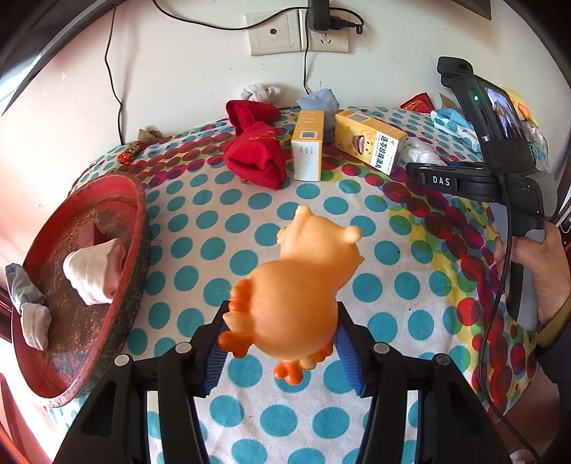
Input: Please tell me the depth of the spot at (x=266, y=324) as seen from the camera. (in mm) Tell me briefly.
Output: The camera is separated from the spot at (x=266, y=324) by 85 mm.
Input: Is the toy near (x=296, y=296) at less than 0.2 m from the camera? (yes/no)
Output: yes
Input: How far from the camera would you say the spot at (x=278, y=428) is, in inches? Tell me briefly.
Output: The distance between the lens and the spot at (x=278, y=428) is 4.3 in.
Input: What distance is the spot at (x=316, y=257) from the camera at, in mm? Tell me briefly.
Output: Measured from the camera, the spot at (x=316, y=257) is 106 mm away.
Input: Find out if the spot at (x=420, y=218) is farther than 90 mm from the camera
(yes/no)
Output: yes
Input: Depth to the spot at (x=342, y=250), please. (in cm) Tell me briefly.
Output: The distance between the lens and the spot at (x=342, y=250) is 10.8 cm.
